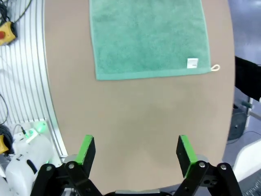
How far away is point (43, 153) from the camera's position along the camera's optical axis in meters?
0.506

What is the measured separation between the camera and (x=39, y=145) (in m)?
0.500

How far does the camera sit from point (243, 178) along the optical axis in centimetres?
62.1

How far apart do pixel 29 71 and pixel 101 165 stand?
1.511 ft

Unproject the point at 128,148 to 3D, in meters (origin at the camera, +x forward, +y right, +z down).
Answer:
(0.456, -0.009, 0.148)

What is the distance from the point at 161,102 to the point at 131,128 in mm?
116

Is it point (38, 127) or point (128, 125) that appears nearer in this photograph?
point (128, 125)

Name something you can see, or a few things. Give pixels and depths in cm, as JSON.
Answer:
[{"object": "tag", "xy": [192, 63], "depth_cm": 40.0}, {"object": "towel", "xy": [148, 36], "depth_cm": 37.1}]

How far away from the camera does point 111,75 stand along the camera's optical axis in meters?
0.391

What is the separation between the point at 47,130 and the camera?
0.547 metres

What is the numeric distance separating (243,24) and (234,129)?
4.124 feet

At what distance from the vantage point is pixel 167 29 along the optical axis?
368 millimetres

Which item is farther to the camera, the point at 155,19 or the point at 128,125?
the point at 128,125

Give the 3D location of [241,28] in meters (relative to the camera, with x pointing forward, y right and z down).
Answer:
(1.229, 1.283, -0.853)

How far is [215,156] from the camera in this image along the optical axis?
0.515 metres

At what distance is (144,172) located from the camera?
0.490 metres

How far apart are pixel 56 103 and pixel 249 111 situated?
6.798ft

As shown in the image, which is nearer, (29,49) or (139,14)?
(139,14)
